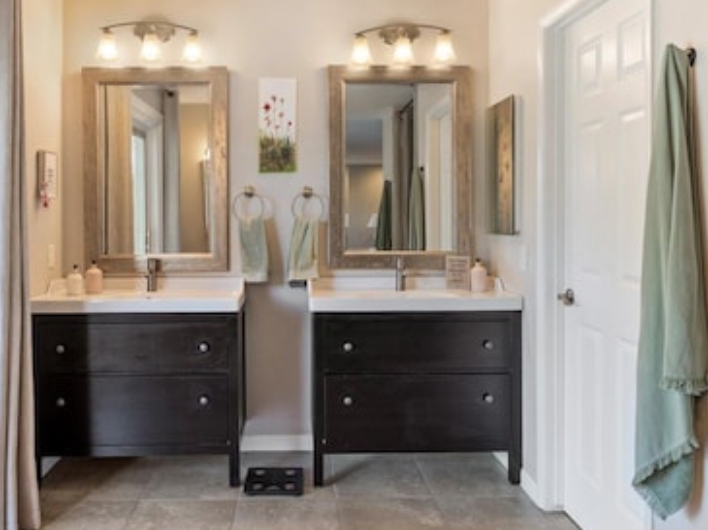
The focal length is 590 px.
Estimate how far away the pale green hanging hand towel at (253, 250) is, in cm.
310.4
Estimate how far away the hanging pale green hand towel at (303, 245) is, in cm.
309.6
